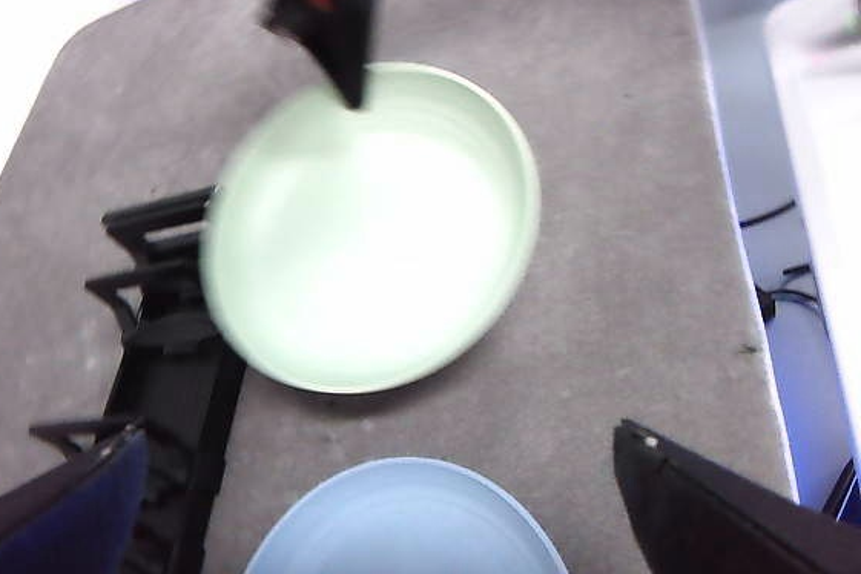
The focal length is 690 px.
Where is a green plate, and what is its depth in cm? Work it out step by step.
Pixel: (367, 243)
Opposite edges: (205, 288), (535, 173)
Apparent size = √((535 − 205)² + (288 − 173)²) = 349 px
True size ≈ 21.3 cm
Depth = focal length × true size ÷ apparent size = 690 × 21.3 ÷ 349 = 42.1 cm
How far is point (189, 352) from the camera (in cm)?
52.5
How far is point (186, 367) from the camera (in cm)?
52.6
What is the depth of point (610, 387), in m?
0.376
